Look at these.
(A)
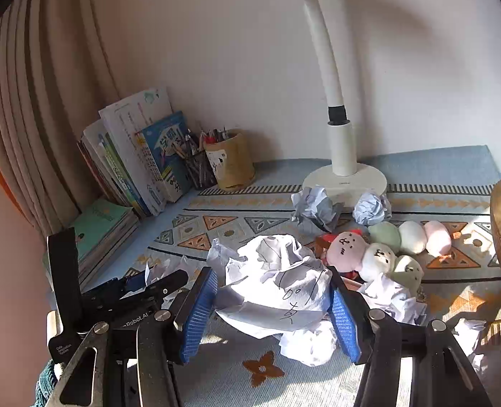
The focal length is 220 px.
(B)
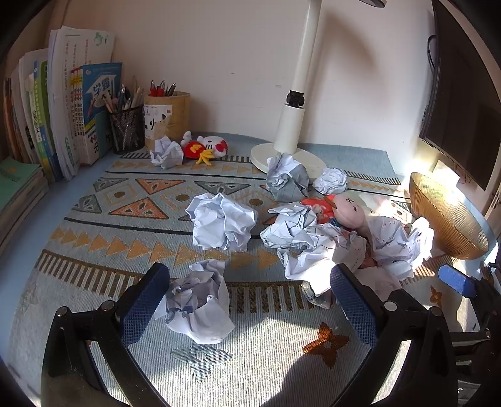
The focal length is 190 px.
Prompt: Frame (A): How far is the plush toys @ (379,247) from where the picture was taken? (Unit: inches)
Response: 7.8in

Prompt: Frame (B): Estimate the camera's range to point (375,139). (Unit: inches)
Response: 17.0in

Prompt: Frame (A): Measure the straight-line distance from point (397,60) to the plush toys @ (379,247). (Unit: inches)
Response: 13.5in

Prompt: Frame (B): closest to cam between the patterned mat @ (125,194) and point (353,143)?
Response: the patterned mat @ (125,194)

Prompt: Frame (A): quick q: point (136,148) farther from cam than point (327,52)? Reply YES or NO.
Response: YES

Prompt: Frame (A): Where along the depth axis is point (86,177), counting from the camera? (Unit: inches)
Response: 22.1in

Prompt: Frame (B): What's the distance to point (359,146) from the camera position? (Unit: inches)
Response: 17.6in

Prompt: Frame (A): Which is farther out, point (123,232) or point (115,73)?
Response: point (115,73)

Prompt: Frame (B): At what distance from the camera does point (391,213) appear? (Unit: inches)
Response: 10.0in

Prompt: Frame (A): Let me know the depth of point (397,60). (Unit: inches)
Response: 10.7in

